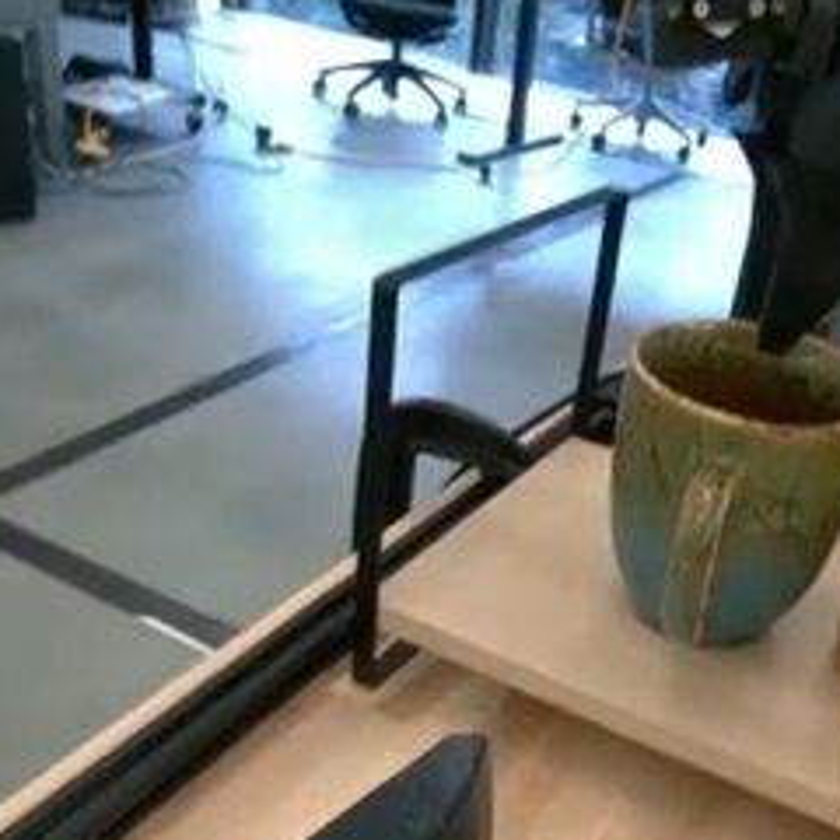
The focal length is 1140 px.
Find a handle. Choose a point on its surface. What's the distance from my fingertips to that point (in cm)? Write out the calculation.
Where the fingertips would meet: pixel (670, 781), depth ~ 11.0 cm
Handle: pixel (698, 547), depth ~ 42.8 cm
Ahead = object depth - fingertip depth = 42.8 - 11.0 = 31.8 cm
Right of the fingertips ~ 4.0 cm
Down from the fingertips ~ -3.2 cm
Distance = sqrt(ahead**2 + right**2 + down**2) = sqrt(31.8**2 + 4.0**2 + (-3.2)**2) = 32.2 cm
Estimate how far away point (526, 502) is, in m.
0.553
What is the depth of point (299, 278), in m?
3.052
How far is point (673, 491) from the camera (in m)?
0.430
